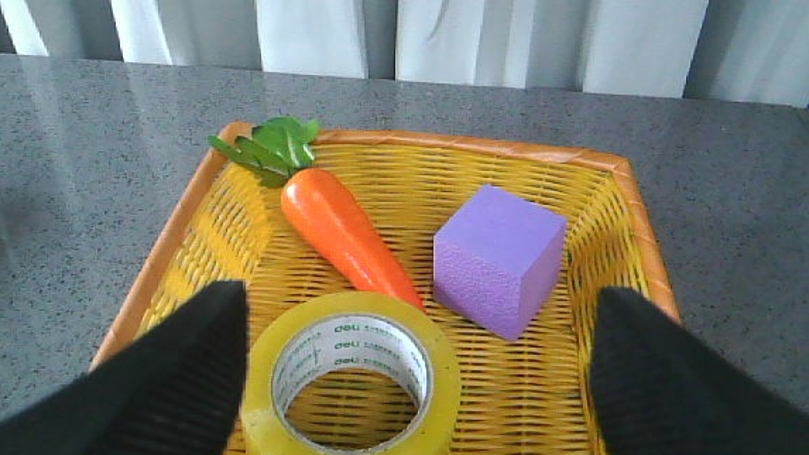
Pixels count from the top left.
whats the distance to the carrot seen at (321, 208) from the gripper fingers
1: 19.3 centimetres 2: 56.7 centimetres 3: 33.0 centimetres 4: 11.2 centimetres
3
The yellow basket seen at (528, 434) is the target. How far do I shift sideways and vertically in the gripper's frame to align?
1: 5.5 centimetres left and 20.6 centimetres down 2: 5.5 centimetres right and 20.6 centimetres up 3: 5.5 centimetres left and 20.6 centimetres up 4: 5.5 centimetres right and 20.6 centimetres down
4
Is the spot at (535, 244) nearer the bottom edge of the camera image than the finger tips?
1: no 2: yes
1
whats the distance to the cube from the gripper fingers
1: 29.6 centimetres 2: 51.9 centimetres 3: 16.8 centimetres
1
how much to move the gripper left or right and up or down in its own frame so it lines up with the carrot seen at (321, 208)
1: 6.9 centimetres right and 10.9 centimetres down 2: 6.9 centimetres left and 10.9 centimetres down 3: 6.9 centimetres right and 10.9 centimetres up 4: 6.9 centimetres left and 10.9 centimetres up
2
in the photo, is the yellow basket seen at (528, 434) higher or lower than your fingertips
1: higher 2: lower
2
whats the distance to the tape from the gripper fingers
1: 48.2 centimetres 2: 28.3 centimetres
2
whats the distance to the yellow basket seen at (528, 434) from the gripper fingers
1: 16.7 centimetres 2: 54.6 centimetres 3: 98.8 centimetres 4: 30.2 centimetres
4
